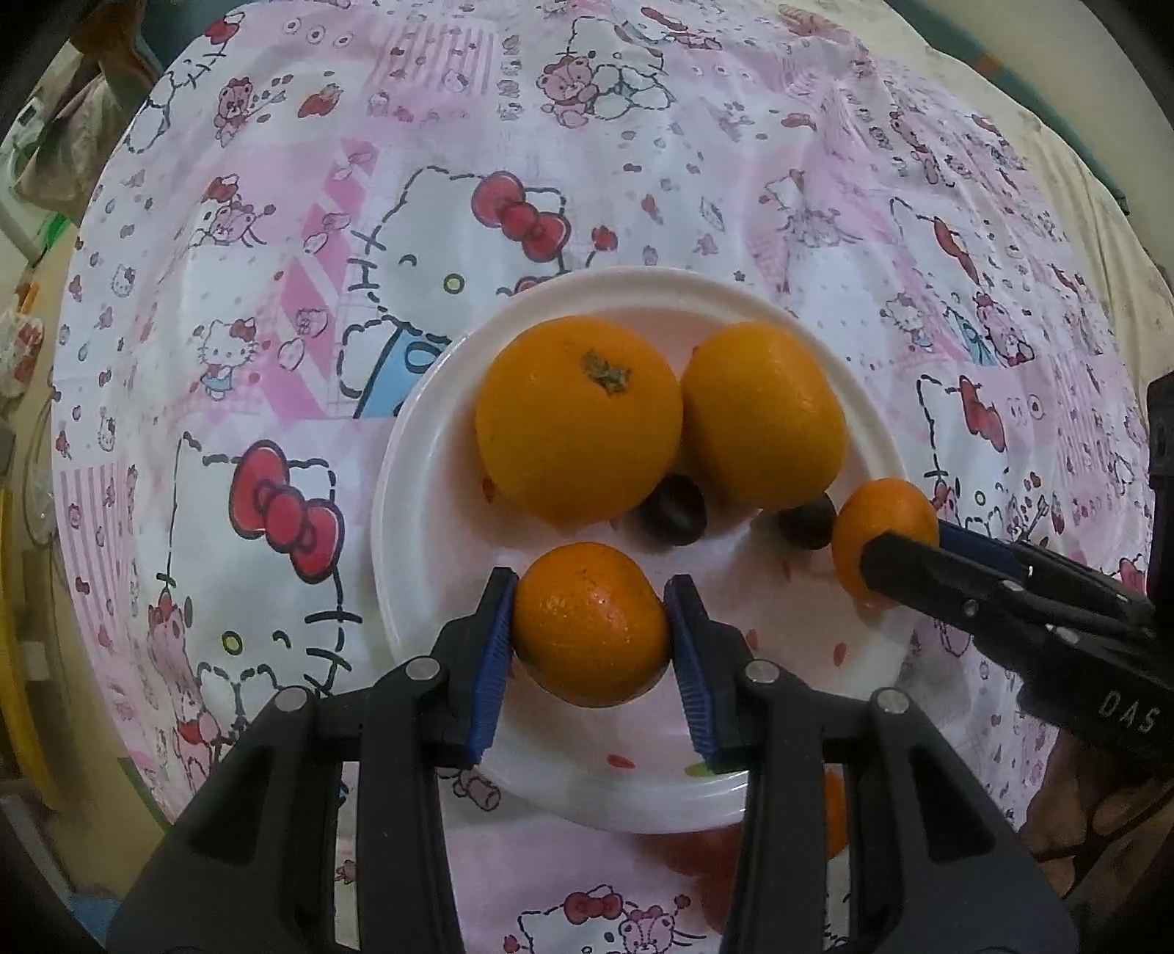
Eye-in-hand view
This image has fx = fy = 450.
Q1. Determine the physical width of the small orange at pixel (591, 624).
A1. roughly 0.04 metres

Q2. distance from camera to the white plate at pixel (426, 529)?
A2. roughly 0.13 metres

Q3. How far is the white plate at pixel (426, 529) away from the small orange at pixel (591, 624)?
A3. roughly 0.06 metres

Q4. Depth estimate for the small orange at pixel (591, 624), please.
A4. roughly 0.09 metres

